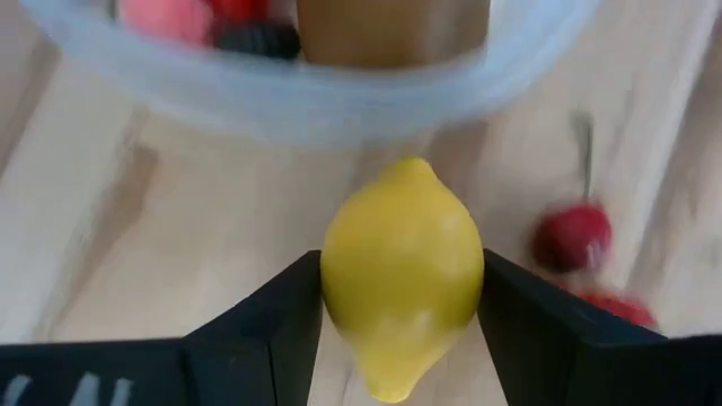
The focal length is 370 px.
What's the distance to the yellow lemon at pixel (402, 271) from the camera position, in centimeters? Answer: Approximately 8.0 cm.
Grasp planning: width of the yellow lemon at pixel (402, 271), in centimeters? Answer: Approximately 4.0 cm.
